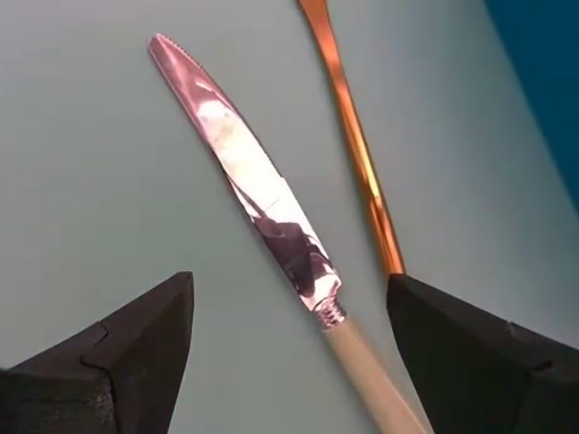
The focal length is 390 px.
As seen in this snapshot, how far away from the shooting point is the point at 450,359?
0.08 m

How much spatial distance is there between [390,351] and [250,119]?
0.11m

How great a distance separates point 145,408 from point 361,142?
0.367 feet

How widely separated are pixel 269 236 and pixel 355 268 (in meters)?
0.04

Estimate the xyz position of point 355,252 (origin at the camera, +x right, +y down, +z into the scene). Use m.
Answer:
(0.025, 0.014, 0.154)

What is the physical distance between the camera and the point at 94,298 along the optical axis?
129mm

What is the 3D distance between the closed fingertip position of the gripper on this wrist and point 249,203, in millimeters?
42

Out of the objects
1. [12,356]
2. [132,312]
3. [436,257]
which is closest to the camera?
[132,312]

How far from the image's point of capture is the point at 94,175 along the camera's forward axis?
124mm

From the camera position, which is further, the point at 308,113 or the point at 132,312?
the point at 308,113

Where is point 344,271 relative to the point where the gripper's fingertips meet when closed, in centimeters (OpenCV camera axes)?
(2.0, 0.1, 4.4)

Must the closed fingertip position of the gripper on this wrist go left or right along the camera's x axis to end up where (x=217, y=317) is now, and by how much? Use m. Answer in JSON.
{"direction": "left", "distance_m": 0.028}

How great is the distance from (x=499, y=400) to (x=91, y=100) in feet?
0.43

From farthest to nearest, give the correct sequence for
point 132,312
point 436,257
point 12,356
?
point 436,257 > point 12,356 > point 132,312

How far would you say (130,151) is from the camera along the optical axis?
0.13m

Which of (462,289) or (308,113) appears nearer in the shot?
(308,113)

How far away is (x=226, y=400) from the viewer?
0.485ft

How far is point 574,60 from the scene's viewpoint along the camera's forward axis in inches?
5.44

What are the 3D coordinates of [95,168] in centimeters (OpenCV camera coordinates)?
(-6.4, -1.6, 12.4)

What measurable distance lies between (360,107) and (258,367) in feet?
0.34

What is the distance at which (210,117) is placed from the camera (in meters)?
0.13

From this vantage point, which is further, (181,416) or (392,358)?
(392,358)

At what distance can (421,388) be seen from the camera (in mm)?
91

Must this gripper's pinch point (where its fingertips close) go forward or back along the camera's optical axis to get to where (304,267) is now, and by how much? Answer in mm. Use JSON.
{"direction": "forward", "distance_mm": 39}

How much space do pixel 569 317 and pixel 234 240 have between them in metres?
0.16

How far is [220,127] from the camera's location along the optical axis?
133mm

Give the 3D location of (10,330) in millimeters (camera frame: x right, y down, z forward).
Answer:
(-95, 39, 124)
